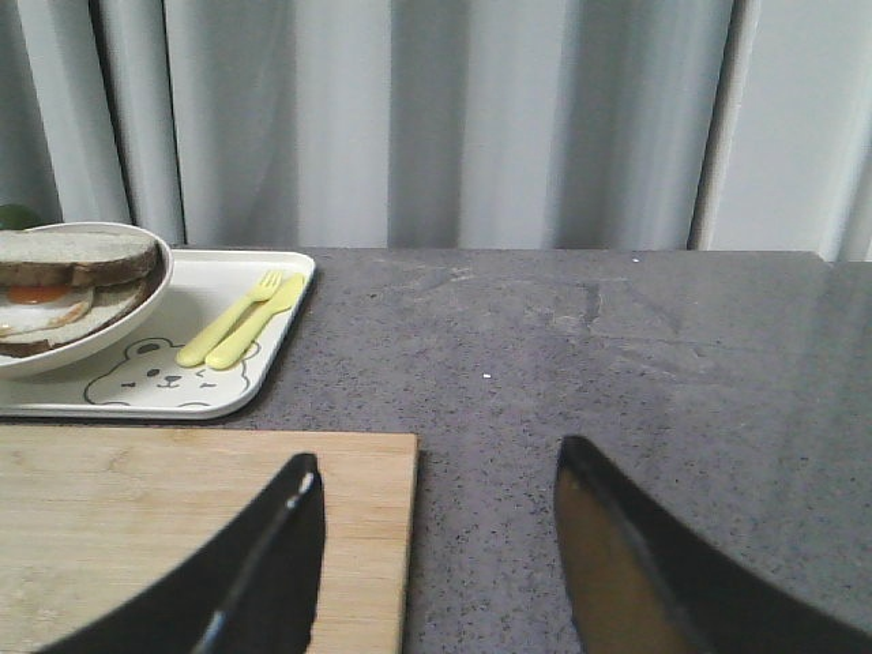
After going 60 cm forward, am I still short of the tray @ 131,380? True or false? false
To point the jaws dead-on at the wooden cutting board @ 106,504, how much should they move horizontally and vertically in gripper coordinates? left 17.7 cm, down 15.1 cm
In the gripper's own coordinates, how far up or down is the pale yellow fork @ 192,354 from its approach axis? down 13.8 cm
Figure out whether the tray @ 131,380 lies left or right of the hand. left
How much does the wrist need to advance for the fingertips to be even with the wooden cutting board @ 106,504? ~20.1 cm
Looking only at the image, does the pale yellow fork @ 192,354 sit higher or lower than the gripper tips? higher
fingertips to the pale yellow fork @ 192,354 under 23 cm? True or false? false
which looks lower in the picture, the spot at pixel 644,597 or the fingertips the spot at pixel 644,597
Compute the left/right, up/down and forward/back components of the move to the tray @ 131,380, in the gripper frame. left 22.2 cm, down 14.7 cm, forward 33.9 cm
